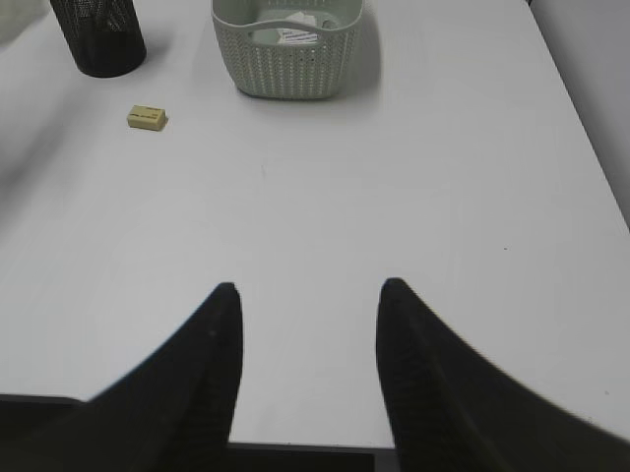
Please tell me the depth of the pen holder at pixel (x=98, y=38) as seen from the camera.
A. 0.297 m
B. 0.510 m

B.

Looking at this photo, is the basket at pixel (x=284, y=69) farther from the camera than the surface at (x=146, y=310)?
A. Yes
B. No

A.

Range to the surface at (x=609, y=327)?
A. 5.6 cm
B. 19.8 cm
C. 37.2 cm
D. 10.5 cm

C.

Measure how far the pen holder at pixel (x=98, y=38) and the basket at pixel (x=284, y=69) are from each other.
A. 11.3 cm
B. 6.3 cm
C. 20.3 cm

C.

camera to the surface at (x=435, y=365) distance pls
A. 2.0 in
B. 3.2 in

B.

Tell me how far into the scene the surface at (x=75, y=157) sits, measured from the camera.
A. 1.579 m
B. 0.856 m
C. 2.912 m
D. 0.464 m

D.

